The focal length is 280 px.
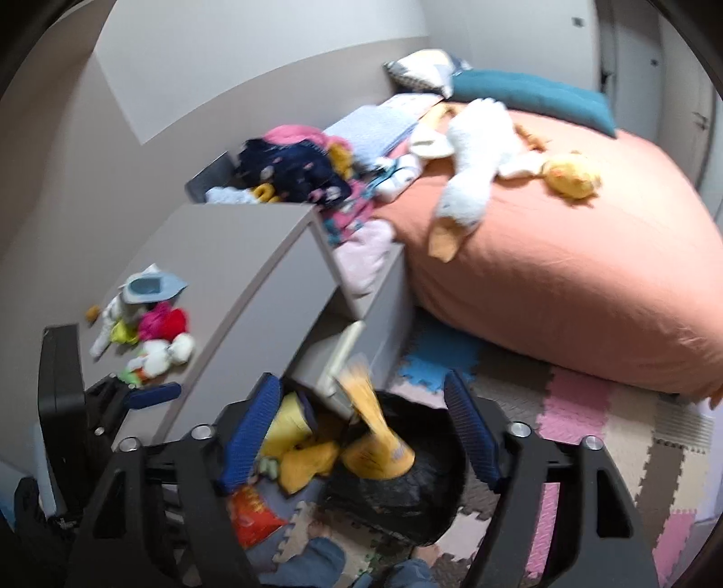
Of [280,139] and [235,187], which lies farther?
[235,187]

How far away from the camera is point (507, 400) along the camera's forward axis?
32.28 inches

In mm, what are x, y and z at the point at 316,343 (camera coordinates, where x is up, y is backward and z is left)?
(-91, -641, 105)

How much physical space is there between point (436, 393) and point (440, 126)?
46.58 inches

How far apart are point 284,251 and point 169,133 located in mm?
568

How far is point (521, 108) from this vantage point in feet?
3.672

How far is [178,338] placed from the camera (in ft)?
0.933

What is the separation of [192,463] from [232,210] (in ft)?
1.697

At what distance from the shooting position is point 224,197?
66.2 cm

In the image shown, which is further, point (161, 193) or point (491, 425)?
point (161, 193)

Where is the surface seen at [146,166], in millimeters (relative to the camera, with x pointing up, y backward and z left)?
(353, -485, 551)

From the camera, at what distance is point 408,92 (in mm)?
1375

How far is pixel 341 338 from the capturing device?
0.630 m

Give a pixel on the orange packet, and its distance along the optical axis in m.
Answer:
(253,516), 0.695 m

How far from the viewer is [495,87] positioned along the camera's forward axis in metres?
1.118

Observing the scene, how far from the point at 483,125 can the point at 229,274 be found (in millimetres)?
940

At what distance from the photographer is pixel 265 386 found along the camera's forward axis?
0.340 feet
